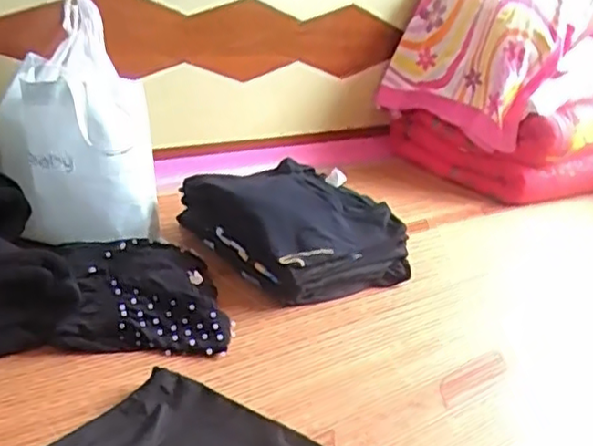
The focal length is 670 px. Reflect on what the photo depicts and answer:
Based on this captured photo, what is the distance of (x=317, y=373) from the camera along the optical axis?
850mm

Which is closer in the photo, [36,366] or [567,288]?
[36,366]

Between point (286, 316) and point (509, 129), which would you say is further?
point (509, 129)

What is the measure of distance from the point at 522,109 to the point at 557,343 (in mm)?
688

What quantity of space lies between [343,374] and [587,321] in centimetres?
49.8

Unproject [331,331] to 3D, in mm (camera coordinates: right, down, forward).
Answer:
(50, 156, 958)

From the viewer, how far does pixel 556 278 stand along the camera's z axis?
4.129 feet

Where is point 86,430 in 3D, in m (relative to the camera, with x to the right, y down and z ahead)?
(-0.219, 0.216, 0.692)

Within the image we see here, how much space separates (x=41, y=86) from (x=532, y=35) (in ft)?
3.687

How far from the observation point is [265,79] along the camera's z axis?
1525 millimetres

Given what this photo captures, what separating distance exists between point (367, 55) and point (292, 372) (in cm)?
118.1

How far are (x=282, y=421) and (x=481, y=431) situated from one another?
0.236m

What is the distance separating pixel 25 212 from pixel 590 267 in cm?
103.1

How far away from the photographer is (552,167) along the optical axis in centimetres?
161.1

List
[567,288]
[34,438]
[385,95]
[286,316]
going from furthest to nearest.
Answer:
[385,95] → [567,288] → [286,316] → [34,438]

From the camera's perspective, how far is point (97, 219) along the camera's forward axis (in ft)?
3.420

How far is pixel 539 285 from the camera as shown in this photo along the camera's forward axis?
1.220 m

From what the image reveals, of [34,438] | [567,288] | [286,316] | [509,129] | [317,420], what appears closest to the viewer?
[34,438]

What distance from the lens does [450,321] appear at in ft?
3.411

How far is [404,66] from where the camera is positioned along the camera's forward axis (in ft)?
5.583

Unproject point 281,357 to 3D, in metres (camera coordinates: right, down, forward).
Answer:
(-0.020, 0.177, 0.871)

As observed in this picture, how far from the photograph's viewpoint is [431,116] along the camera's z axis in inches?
66.76

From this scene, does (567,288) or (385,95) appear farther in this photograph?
(385,95)
